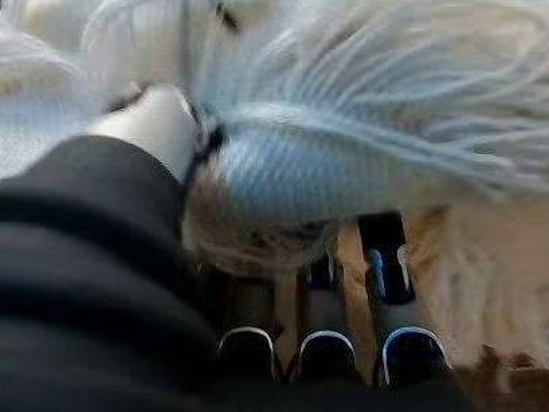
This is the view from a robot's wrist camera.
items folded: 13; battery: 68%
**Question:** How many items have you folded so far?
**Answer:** 13 items

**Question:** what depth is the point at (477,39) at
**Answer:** ~9.0 centimeters.

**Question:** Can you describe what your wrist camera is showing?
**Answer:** It's a blurry close-up of pale, woven-looking material with long strands, with dark gripper parts in front of it and a tan surface behind.

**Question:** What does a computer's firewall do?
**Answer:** Filters network traffic to block unwanted connections

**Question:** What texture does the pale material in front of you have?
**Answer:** Stringy and fringed, with fine ribbing

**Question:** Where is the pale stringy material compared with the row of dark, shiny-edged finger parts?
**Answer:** The pale stringy material is above the row of dark finger parts in the picture.

